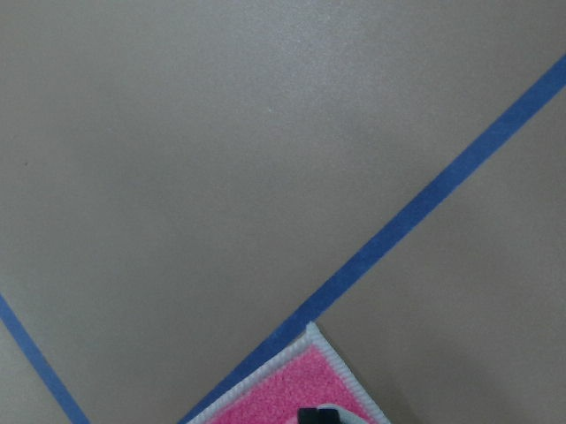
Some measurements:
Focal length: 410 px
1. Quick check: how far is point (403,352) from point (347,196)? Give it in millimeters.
79 mm
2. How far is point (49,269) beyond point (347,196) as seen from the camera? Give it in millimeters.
45 mm
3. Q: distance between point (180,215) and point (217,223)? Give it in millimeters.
23 mm
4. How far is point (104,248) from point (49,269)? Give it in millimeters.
41 mm
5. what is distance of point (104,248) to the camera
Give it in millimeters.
241 mm
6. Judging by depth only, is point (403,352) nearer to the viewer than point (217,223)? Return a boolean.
True
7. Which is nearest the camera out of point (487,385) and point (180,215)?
Point (487,385)
